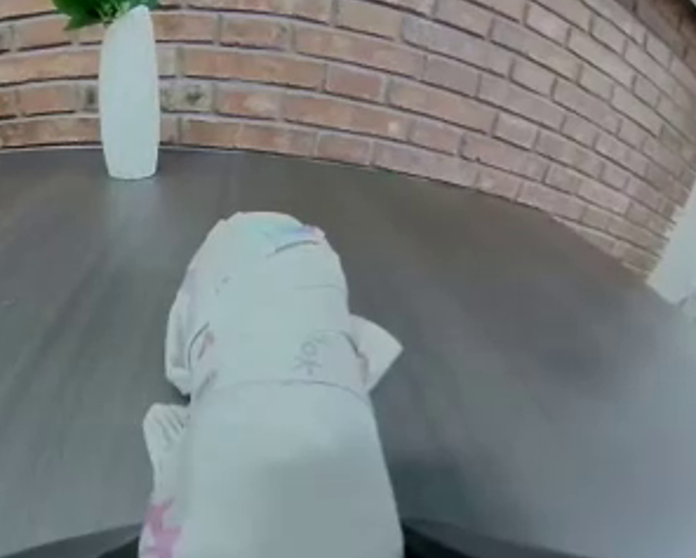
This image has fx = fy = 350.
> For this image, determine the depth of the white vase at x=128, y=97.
Around 356 mm.
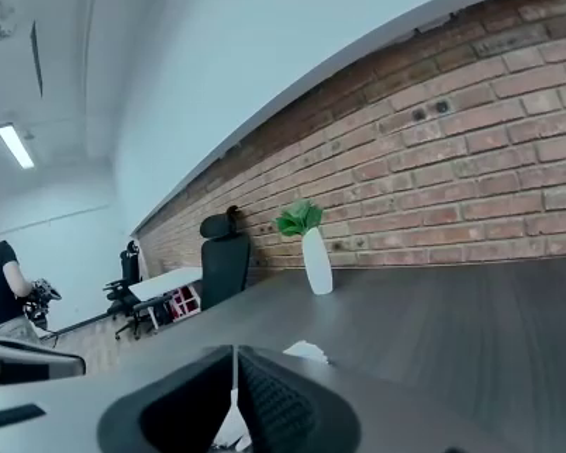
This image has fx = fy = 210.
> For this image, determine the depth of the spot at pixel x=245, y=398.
Around 82 mm.
